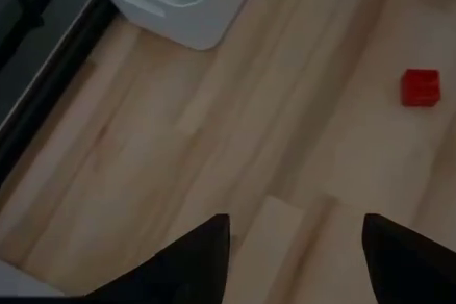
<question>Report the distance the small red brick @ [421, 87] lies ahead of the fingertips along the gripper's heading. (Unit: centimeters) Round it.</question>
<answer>Approximately 24 cm.</answer>
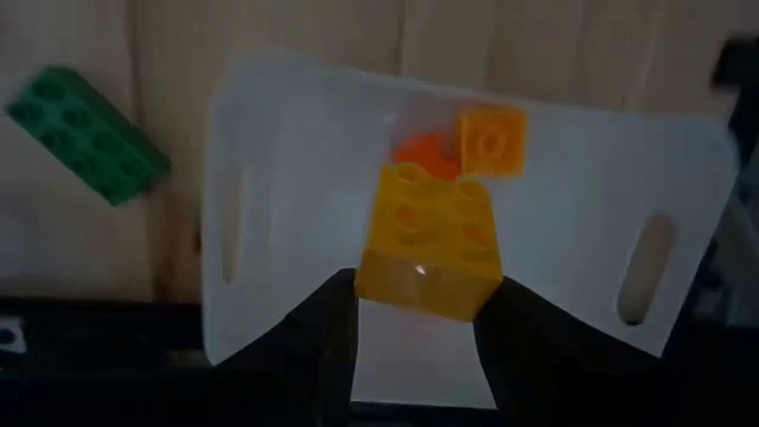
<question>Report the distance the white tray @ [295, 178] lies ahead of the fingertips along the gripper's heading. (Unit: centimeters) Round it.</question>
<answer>Approximately 12 cm.</answer>
